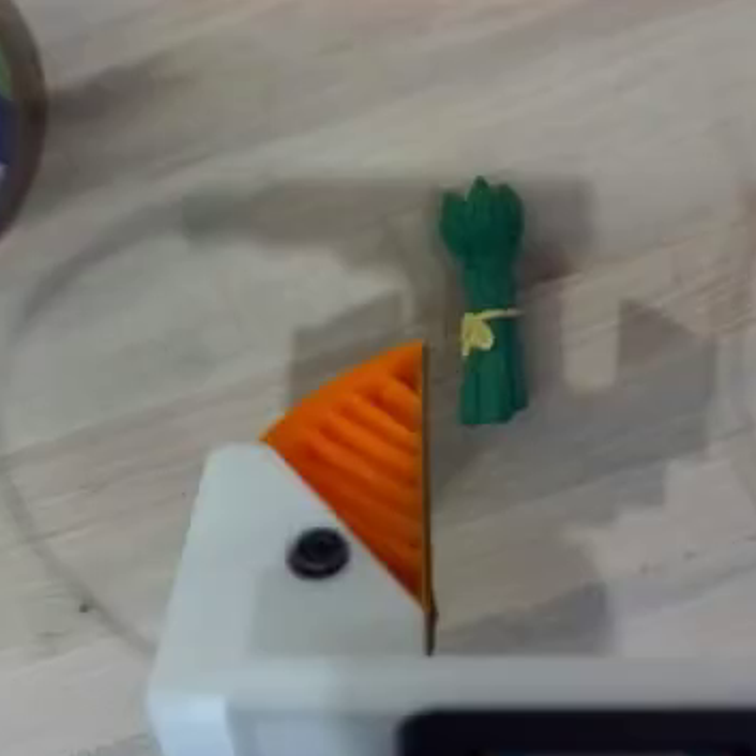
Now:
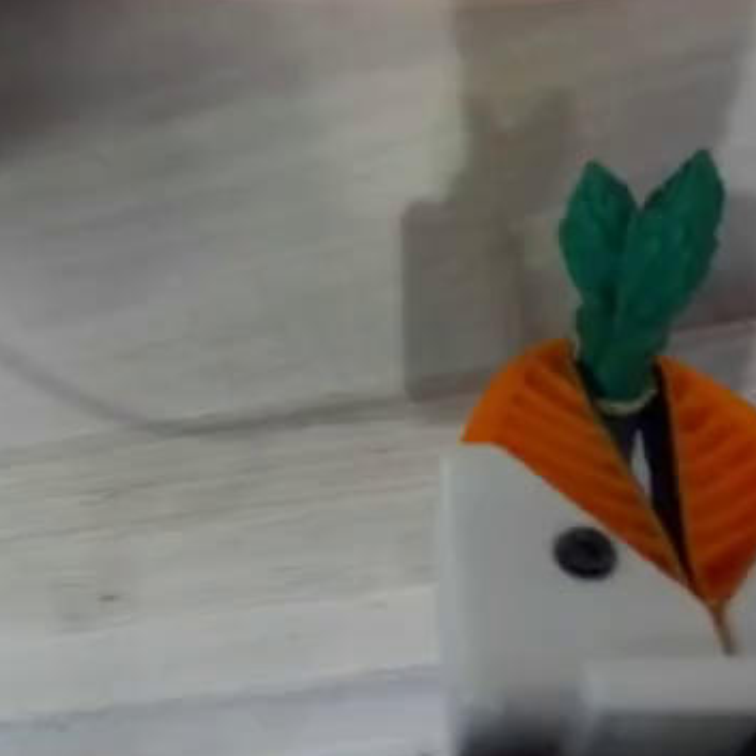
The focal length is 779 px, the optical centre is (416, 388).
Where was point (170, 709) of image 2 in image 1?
[139, 732]
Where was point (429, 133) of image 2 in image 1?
[321, 173]
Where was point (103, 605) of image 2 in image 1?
[81, 612]
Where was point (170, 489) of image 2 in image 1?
[143, 480]
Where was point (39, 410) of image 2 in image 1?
[38, 418]
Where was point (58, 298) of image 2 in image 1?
[61, 321]
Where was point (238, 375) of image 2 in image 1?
[198, 368]
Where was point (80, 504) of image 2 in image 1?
[66, 505]
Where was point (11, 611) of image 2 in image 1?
out of view
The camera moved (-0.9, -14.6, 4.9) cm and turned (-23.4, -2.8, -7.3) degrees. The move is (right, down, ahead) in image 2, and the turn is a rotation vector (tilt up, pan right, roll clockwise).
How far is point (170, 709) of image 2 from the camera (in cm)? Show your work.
In image 1: (139, 732)
Lens distortion: small
Without the rotation = (139, 732) rotated by (23.4, 2.8, 7.3) degrees = (183, 361)
Disparity in y = 361 - 709 = -348 px
Pixels from centre = 361 - 388 = -27 px
Depth = (focal length * move down - pixels from centre * move ahead) / disparity = (779 * (-14.6) - (-27) * 4.9) / (-348) = (-11373.4 - (-132.3)) / (-348) = -11241.1 / (-348) = 32.3 cm
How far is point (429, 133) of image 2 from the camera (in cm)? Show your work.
In image 1: (321, 173)
Lens distortion: small
Without the rotation = (321, 173) rotated by (23.4, 2.8, 7.3) degrees = (400, -248)
Disparity in y = -248 - 133 = -381 px
Pixels from centre = -248 - 388 = -636 px
Depth = (focal length * move down - pixels from centre * move ahead) / disparity = (779 * (-14.6) - (-636) * 4.9) / (-381) = (-11373.4 - (-3116.4)) / (-381) = -8257 / (-381) = 21.7 cm
